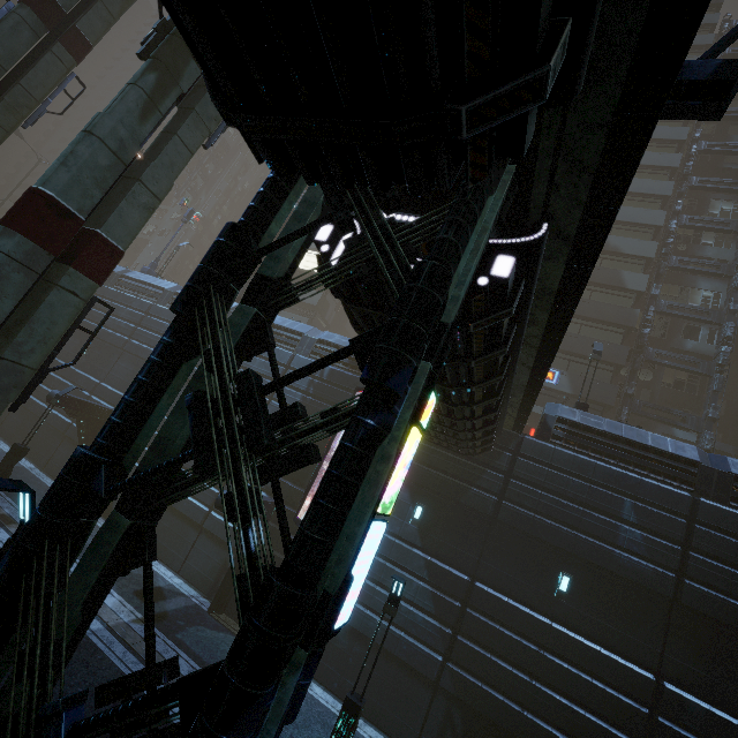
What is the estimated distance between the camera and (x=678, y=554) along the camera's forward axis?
41.4 feet

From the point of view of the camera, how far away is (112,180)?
916 centimetres

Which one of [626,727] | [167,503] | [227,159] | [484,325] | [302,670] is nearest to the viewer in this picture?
[302,670]

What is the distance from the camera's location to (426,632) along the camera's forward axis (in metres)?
13.7

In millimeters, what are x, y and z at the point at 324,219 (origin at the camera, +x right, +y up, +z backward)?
(-522, 1756, -4340)

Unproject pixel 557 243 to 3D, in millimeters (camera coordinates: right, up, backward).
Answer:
(2970, 1971, -5812)

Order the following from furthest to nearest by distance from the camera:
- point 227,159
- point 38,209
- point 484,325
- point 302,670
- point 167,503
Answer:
point 227,159
point 38,209
point 484,325
point 167,503
point 302,670

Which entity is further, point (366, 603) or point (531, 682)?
point (366, 603)

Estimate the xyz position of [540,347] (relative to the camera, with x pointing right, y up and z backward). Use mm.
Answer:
(4097, 510, -8828)

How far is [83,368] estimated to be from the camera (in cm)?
2444

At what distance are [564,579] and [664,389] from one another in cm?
2140

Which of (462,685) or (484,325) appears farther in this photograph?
(462,685)

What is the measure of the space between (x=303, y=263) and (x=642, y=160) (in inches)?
1211

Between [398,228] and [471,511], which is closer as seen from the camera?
[398,228]

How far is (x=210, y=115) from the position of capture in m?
10.9

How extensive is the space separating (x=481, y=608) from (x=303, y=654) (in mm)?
12803

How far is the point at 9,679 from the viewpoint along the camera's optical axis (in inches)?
155

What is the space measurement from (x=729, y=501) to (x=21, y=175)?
349 feet

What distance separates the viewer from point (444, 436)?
13.7 m

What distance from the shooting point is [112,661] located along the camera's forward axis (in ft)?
34.8

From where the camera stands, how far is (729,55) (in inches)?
1320

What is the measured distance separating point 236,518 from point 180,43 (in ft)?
40.3

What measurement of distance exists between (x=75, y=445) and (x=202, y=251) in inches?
1633
